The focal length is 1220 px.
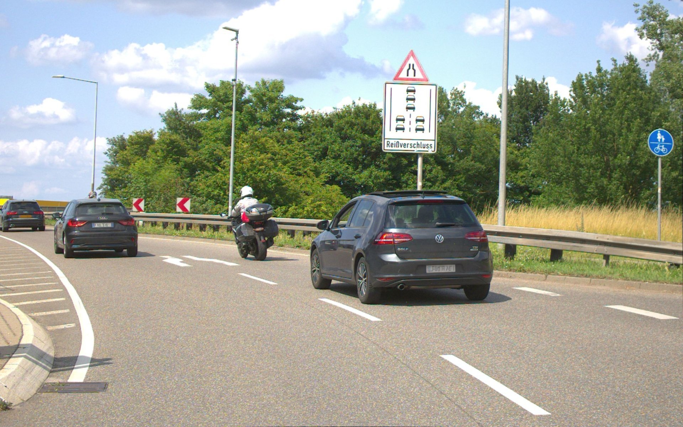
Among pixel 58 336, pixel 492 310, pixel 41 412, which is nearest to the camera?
pixel 41 412

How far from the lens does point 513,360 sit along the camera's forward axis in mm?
11004

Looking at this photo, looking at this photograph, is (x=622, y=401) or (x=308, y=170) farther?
(x=308, y=170)

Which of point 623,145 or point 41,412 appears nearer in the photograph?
point 41,412

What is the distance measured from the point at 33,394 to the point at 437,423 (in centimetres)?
305

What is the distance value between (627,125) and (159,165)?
26765 mm

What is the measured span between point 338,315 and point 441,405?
615 cm

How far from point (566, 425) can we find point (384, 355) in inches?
136

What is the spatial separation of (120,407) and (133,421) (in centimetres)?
61

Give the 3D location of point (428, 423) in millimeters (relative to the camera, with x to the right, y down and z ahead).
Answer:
(596, 1419, 8124)

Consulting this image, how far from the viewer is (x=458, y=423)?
8.11 metres

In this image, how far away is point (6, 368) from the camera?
31.6 feet

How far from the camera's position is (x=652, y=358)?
1105cm

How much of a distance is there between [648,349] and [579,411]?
11.2 ft

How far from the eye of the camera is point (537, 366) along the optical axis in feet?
34.8

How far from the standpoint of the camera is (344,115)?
2873 inches

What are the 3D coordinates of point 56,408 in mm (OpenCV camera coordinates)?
(-2007, 1402, 8648)

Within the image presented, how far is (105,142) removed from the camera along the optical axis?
7275 cm

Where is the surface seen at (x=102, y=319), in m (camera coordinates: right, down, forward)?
(-2.87, 1.33, 14.81)

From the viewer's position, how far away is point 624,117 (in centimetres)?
7025

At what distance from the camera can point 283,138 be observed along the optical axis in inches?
2695

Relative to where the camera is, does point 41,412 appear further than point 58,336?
No

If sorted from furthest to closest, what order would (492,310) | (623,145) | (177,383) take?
(623,145), (492,310), (177,383)
